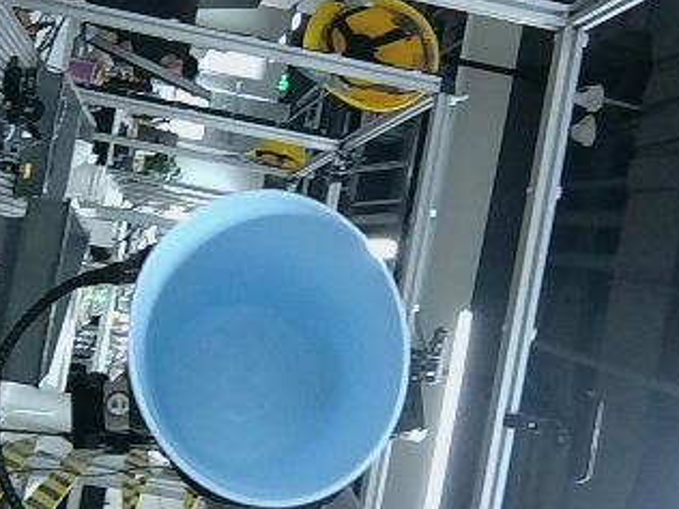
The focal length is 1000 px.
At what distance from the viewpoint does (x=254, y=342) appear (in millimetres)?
316

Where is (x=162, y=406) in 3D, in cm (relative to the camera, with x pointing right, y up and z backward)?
(-5.6, -4.8, -31.1)

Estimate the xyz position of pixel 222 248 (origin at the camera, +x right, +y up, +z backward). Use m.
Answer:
(-0.034, 0.002, -0.286)

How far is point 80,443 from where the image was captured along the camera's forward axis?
34.5cm

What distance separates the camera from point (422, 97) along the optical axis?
6.977ft

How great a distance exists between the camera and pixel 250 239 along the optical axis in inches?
11.48

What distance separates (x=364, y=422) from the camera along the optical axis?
1.032 feet

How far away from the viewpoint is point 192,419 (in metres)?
0.32

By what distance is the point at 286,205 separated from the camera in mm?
300

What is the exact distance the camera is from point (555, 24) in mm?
1432

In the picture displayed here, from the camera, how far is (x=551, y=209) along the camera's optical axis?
4.712ft

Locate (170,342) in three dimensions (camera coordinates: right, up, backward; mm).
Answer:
(-52, -27, -304)
